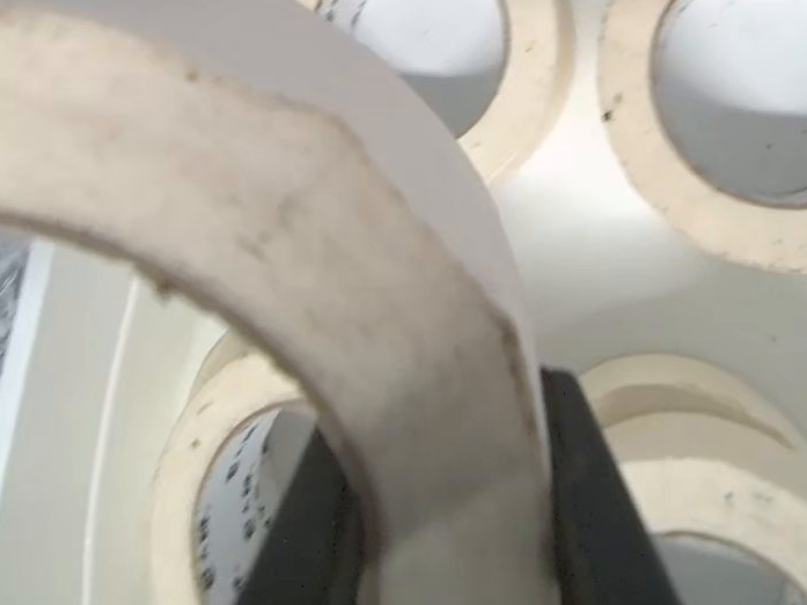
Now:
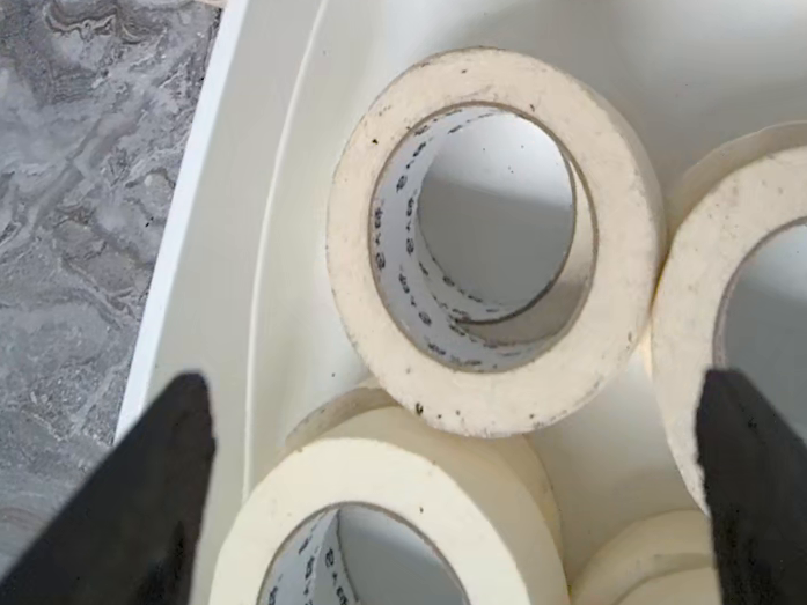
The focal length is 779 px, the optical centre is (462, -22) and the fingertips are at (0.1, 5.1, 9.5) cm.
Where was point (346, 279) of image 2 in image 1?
[171, 602]
